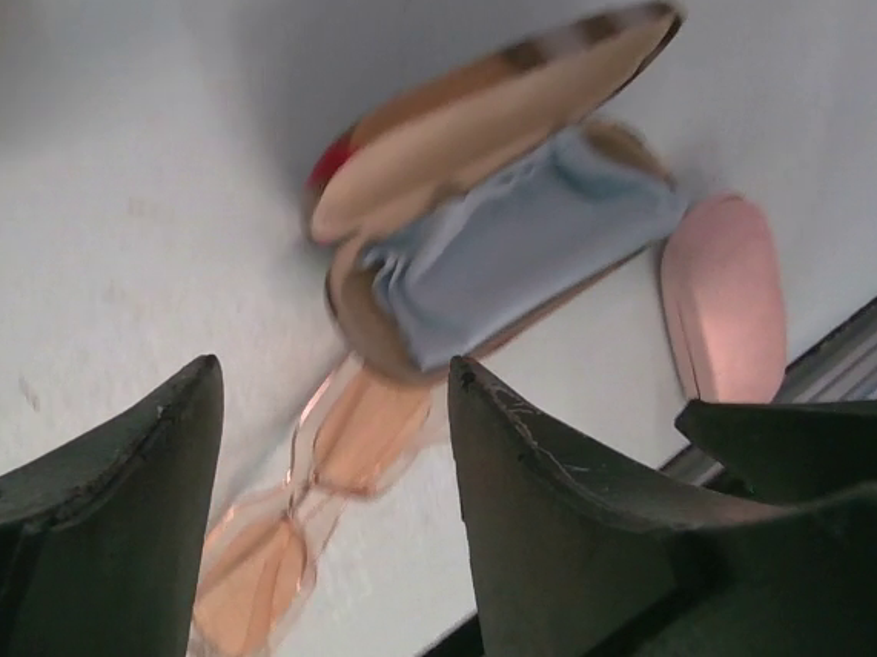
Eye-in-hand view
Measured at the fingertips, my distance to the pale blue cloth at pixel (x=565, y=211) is 15.5 cm.
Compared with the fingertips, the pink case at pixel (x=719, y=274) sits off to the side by 19.1 cm right.
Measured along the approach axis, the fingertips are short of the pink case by 13.3 cm.
